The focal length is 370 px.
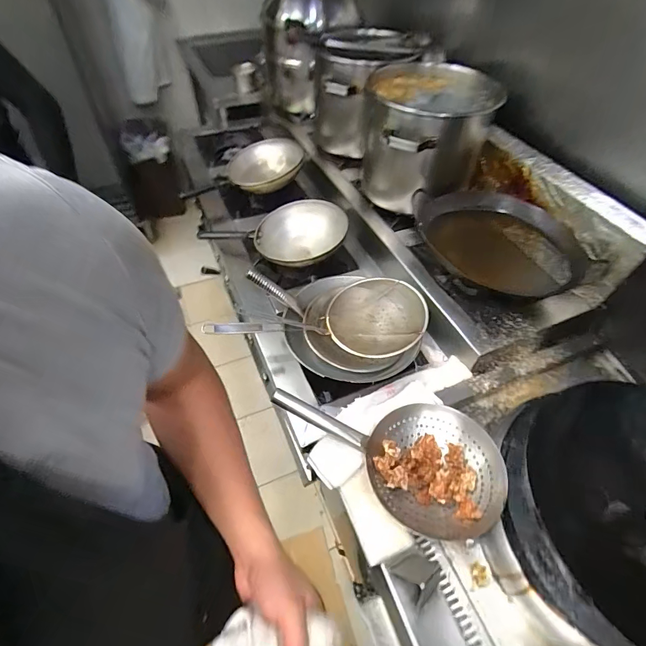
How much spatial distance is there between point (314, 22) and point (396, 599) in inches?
60.88

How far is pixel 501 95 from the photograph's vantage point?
0.996 meters

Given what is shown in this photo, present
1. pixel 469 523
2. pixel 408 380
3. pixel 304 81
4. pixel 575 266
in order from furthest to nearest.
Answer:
pixel 304 81 > pixel 575 266 > pixel 408 380 > pixel 469 523

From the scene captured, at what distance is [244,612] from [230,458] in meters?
0.154

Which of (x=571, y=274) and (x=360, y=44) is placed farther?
(x=360, y=44)

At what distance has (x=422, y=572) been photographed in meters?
0.570

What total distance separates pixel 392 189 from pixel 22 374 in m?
1.147

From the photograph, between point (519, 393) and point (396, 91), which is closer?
point (519, 393)

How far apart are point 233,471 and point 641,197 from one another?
0.996 m

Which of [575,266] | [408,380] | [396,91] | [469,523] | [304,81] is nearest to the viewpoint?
[469,523]

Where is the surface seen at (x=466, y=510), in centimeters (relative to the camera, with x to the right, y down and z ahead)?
(25.2, 32.8, 65.0)

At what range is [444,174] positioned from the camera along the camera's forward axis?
1016 millimetres

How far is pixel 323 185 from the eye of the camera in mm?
1223

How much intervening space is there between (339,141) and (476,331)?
0.881 metres

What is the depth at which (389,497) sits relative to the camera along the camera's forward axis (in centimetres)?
67.9

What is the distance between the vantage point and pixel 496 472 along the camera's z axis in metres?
0.683

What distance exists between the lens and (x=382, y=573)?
58.7 cm

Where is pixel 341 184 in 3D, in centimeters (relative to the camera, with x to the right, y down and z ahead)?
(6.0, -44.6, 119.9)

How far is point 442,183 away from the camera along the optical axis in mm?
1044

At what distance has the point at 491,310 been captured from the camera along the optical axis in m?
0.885

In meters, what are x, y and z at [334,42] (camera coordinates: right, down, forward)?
(0.036, -0.850, 1.128)

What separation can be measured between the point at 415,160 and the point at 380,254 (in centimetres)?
27.2

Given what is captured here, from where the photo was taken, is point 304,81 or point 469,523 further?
point 304,81
